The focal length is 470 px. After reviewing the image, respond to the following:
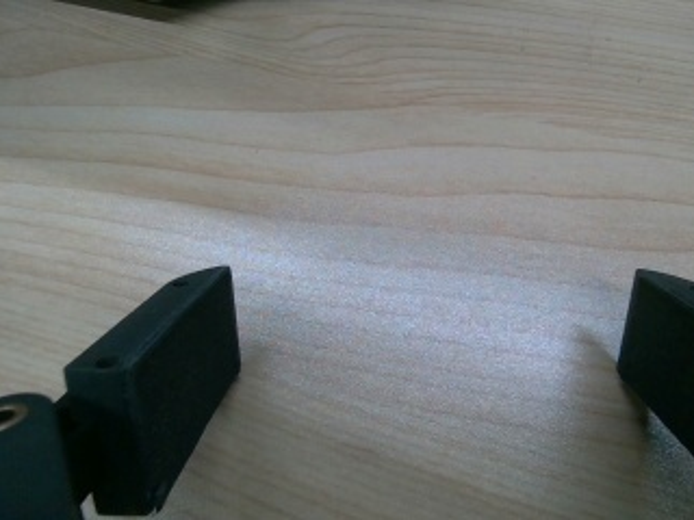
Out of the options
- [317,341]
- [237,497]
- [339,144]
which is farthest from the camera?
[339,144]

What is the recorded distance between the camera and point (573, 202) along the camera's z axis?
0.508 feet

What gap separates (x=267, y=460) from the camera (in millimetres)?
120

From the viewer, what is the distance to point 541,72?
182 mm

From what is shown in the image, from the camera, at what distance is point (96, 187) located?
0.548 ft

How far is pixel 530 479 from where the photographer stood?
0.11m

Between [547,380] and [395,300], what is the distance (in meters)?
0.05

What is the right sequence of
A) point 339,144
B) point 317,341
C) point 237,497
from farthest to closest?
point 339,144, point 317,341, point 237,497

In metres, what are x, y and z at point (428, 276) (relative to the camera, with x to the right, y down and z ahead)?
(0.025, 0.005, 0.144)

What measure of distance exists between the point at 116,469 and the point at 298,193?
4.31 inches

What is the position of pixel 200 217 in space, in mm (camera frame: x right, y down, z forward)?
(-48, -14, 159)

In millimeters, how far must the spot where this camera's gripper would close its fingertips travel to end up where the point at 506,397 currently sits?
40

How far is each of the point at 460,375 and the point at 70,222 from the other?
0.13m

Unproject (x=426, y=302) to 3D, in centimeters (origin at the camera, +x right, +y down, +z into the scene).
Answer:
(2.4, 1.3, 14.0)

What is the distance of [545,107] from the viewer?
0.18m

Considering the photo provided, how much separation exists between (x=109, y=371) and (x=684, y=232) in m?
0.17

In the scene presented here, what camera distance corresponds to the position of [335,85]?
7.31 inches

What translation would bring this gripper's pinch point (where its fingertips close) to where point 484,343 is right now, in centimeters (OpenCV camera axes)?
(2.1, 1.5, 2.1)

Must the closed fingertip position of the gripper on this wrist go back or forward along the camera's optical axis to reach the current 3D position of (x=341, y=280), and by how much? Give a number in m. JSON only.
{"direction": "forward", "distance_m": 0.034}

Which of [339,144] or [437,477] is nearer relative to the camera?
[437,477]

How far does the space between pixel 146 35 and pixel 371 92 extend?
0.10 meters

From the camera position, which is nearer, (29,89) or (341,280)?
(341,280)

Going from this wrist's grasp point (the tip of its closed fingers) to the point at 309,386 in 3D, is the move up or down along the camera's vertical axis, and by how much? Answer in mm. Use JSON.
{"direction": "down", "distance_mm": 26}

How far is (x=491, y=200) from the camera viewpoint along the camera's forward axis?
0.16 metres

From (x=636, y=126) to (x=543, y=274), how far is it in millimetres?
78

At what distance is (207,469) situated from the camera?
102 mm

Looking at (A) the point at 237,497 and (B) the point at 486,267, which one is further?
(B) the point at 486,267
